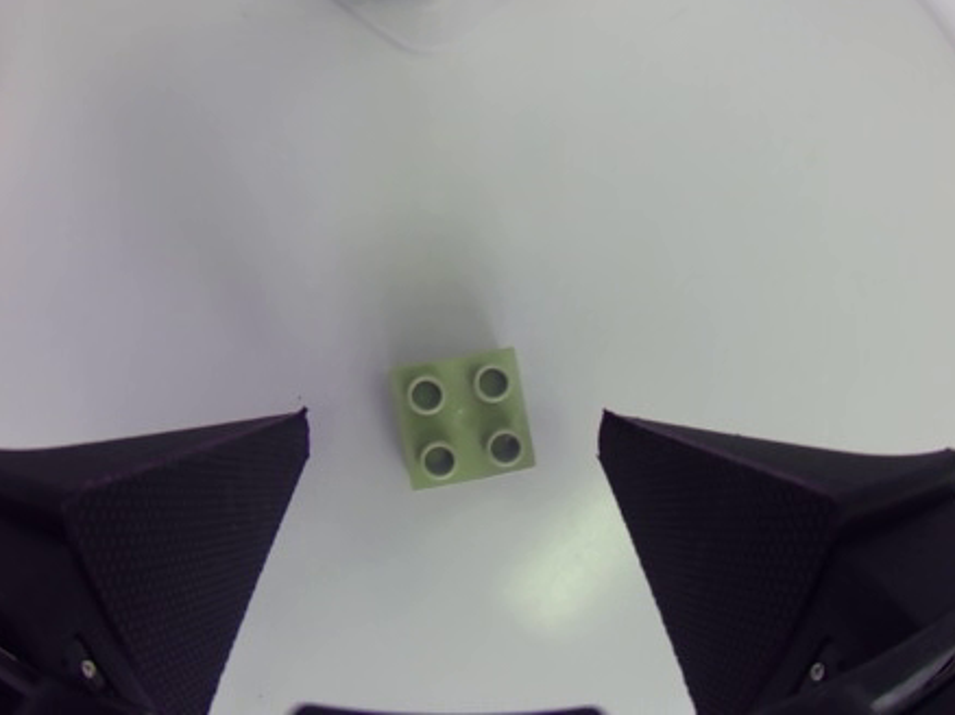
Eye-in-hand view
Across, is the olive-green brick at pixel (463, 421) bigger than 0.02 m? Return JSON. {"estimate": true}
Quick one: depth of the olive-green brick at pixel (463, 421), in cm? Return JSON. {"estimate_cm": 11.7}
